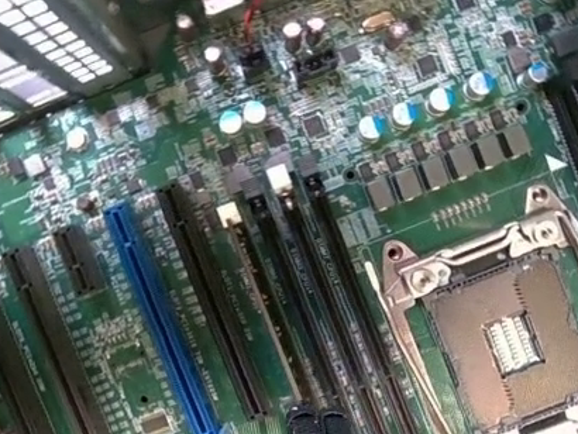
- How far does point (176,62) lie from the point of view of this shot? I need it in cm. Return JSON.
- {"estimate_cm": 20.9}
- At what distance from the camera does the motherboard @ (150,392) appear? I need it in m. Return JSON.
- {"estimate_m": 0.202}
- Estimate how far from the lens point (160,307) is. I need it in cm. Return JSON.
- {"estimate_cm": 19.3}
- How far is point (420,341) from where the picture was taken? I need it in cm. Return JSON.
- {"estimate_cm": 20.2}
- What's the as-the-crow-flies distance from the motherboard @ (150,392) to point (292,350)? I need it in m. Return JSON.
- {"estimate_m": 0.056}
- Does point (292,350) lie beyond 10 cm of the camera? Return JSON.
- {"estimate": true}
